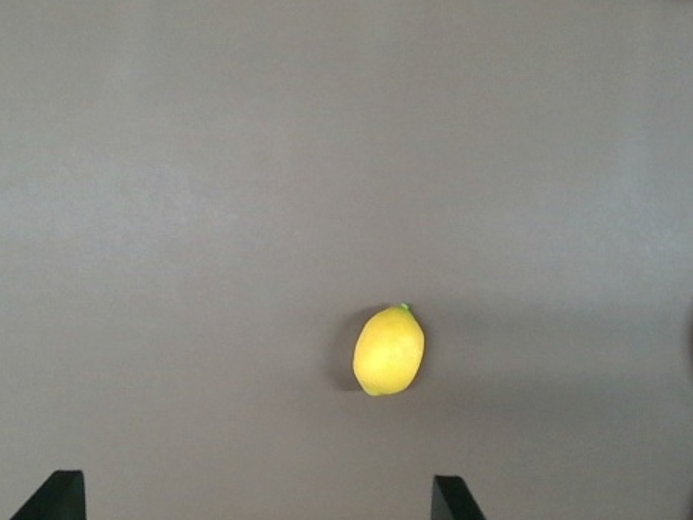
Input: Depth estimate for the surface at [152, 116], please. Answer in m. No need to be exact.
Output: about 0.59 m
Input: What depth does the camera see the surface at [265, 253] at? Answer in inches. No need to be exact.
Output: about 24 in
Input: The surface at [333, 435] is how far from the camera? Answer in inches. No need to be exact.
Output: about 24 in
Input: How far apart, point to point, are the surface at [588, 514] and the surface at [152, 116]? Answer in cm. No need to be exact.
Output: about 61 cm
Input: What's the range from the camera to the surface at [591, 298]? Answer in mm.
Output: about 631 mm
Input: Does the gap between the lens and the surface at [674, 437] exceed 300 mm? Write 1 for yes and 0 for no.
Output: 1
